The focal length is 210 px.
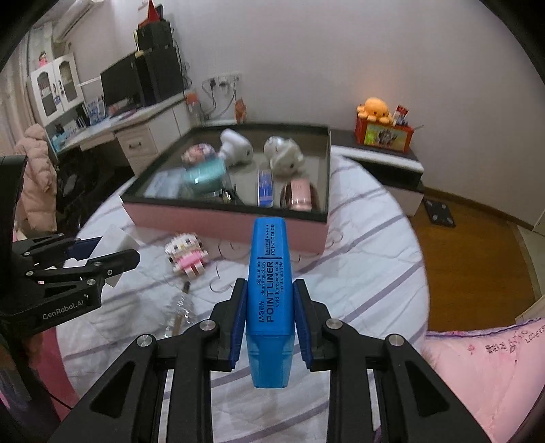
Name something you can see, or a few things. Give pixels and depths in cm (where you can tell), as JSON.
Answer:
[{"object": "shiny rose-gold tin", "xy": [300, 196], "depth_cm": 22.3}, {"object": "clear little glass bottle", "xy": [179, 308]}, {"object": "flat blue carton", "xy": [265, 184], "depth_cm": 28.4}, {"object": "blue plastic highlighter pen", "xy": [271, 293], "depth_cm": 10.3}]

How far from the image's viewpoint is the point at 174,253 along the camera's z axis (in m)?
0.21

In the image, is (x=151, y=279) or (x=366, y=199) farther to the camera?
(x=366, y=199)

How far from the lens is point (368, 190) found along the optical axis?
29.0cm

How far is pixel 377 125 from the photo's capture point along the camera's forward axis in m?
0.93

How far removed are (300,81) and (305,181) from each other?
1.18 metres

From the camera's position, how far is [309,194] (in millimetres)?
226

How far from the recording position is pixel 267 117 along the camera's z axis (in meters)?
1.26

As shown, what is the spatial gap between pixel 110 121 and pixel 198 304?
1.69 meters

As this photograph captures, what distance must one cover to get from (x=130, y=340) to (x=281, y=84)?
1397 mm

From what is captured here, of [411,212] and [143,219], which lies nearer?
[143,219]

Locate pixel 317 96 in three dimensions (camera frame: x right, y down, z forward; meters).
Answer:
(0.304, -0.848, 1.083)

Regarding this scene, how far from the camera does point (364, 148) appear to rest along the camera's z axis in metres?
1.02

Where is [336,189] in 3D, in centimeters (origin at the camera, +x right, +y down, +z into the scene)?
(10.0, -6.5, 29.5)

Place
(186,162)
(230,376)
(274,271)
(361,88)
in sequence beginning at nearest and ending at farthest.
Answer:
(274,271), (230,376), (186,162), (361,88)

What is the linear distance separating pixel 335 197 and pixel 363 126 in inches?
38.14

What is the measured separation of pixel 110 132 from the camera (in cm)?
91.6

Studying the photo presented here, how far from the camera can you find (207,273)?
221 mm
